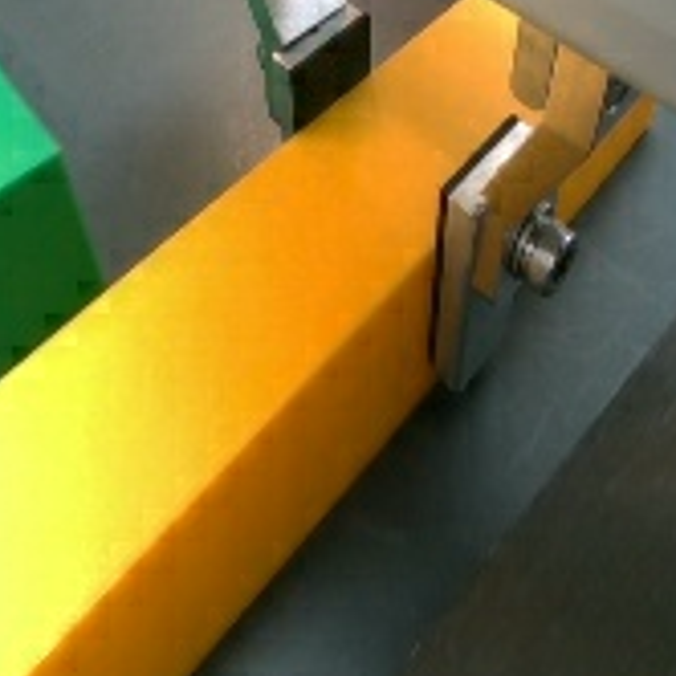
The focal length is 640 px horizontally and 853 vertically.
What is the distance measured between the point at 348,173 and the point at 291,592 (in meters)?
0.06

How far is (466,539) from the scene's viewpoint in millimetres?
128

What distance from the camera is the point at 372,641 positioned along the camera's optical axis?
0.12m

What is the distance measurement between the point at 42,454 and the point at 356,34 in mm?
90

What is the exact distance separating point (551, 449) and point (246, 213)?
76mm

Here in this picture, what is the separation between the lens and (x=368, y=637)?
11.9cm

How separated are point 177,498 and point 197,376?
0.02 meters

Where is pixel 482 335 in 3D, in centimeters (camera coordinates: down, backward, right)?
(0.0, -12.4, 2.8)

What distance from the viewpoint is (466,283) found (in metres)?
0.11

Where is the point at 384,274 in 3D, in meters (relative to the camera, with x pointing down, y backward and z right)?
(-0.008, -0.112, 0.008)

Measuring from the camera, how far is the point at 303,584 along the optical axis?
12.5 cm

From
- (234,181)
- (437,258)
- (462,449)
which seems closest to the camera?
(437,258)

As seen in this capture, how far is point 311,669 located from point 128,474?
4.7 cm

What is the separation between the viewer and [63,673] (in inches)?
3.29

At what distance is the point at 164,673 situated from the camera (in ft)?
0.34

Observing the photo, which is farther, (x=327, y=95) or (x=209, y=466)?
(x=327, y=95)

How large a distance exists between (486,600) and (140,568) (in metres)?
0.06

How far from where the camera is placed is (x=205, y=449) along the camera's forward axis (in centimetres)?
9.5

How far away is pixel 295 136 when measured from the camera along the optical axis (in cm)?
13.1

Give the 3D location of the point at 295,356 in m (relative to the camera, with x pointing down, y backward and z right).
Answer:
(0.002, -0.104, -0.007)

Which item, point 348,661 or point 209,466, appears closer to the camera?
point 209,466

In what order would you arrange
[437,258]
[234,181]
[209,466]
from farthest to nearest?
[234,181] → [437,258] → [209,466]

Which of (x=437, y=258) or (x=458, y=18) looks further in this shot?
(x=458, y=18)
